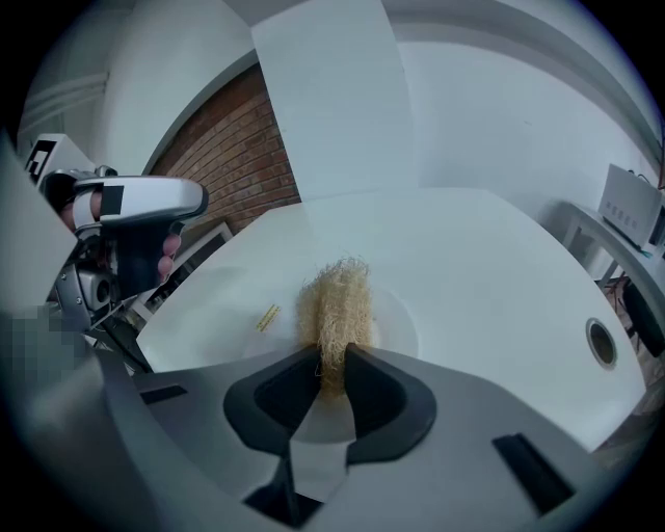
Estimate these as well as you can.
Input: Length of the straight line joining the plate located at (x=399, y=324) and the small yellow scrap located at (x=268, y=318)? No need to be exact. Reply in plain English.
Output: Roughly 143 millimetres.
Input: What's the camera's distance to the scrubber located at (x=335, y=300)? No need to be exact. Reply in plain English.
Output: Looks like 108 millimetres.
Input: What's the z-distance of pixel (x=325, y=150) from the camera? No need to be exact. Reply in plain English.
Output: About 412 millimetres.
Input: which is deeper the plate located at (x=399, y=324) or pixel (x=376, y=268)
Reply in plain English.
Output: The farther one is pixel (x=376, y=268).
